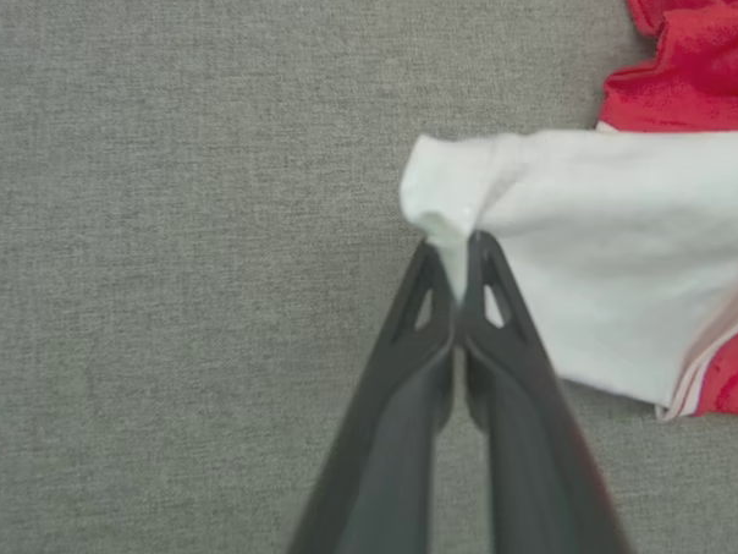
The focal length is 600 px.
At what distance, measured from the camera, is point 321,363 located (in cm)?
17.6

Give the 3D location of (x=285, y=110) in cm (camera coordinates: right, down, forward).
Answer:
(-2.5, -5.1, 18.2)

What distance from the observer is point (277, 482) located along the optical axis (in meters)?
0.17

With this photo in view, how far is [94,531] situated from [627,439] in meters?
0.15

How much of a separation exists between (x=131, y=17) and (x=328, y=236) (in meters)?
0.09

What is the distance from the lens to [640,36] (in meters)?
0.19

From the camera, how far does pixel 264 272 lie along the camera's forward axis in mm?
177

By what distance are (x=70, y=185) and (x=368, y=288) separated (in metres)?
0.09

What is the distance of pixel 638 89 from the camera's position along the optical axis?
183 millimetres

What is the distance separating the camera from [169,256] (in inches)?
6.91

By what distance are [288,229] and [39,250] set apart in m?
0.07

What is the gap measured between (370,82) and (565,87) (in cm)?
6.4

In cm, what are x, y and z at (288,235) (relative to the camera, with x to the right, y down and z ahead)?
(-2.3, -1.3, 17.8)

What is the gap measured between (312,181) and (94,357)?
76 millimetres

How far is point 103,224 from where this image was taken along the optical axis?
0.575ft

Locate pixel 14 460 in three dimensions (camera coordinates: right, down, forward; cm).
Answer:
(-9.2, 4.7, 17.0)

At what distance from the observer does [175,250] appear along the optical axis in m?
0.18

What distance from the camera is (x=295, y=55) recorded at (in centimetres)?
18.4
